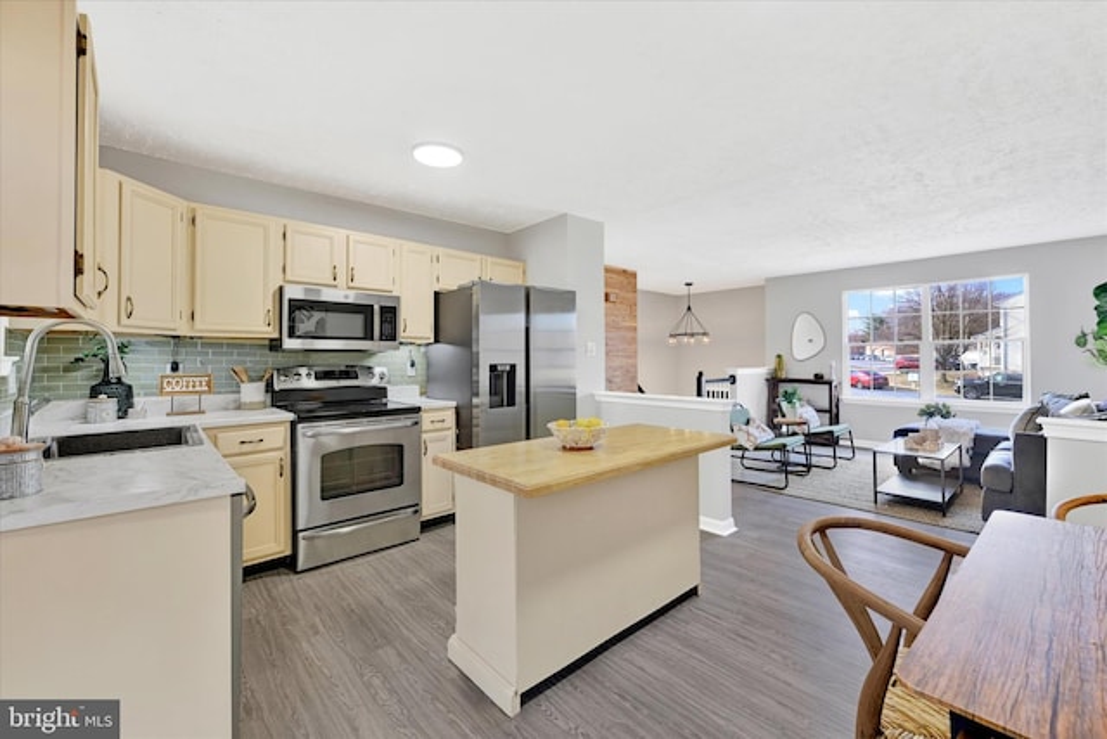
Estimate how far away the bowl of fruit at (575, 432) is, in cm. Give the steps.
Opposite edges: (549, 431), (604, 427)
Physical span ~ 23.3 cm
Apparent span = sqrt((604 - 549)**2 + (431 - 427)**2) = 55 px
Focal length ~ 480 px
Distance = focal length * physical span / apparent span = 480 * 23.3 / 55 = 203.3 cm
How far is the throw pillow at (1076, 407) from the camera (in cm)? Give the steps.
Opposite edges: (1057, 413), (1096, 411)
Physical span ~ 27.5 cm
Apparent span = sqrt((1096 - 1057)**2 + (413 - 411)**2) = 39 px
Distance = focal length * physical span / apparent span = 480 * 27.5 / 39 = 338.5 cm
